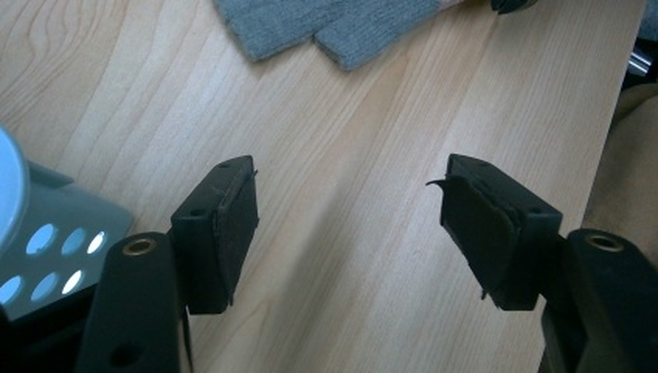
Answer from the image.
[request] If you measured straight from the spot at pixel column 599, row 108 to the spot at pixel column 474, row 75 with a ruler, what would you get? Report lengths in cm. A rough figure will do. Return JSON.
[reply] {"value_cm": 8}
[request] Looking at this photo, what's the depth of the spot at pixel column 421, row 193? Report lengths in cm. A rough figure will do. Return JSON.
[reply] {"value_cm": 16}
[request] How far is the spot at pixel column 340, row 201 located from the spot at pixel column 421, row 193? Report lengths in cm. A rough figure will do. Return JSON.
[reply] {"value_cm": 4}
